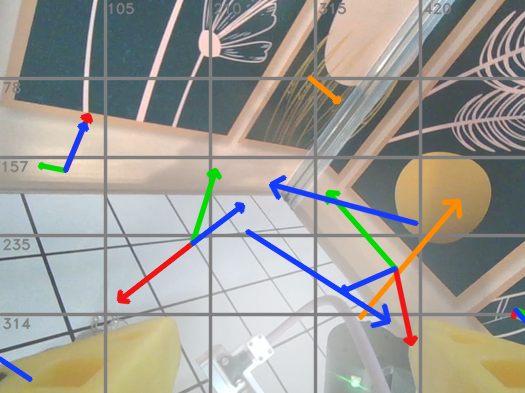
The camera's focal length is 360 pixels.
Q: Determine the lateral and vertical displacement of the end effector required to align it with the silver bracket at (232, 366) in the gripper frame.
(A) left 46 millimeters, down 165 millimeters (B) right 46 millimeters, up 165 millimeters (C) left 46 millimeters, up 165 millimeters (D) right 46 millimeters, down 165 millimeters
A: A
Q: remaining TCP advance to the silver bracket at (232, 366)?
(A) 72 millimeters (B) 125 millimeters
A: B
